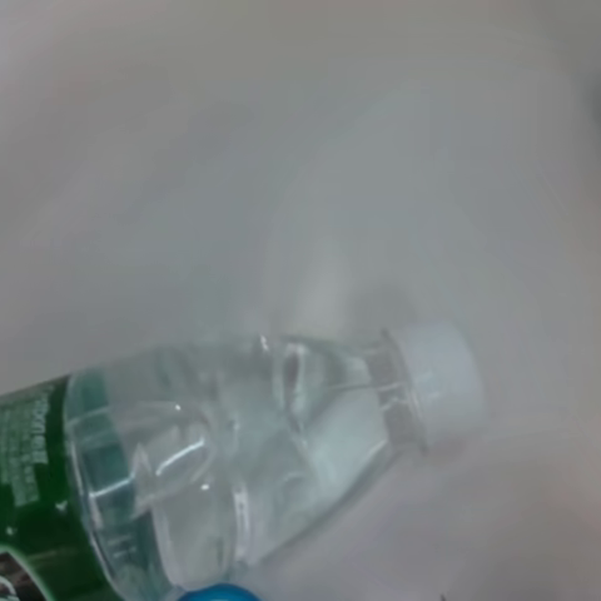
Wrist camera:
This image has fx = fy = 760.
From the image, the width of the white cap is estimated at 2.0 cm.
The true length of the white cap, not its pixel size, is 3.5 cm.
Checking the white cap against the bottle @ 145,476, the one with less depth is the bottle.
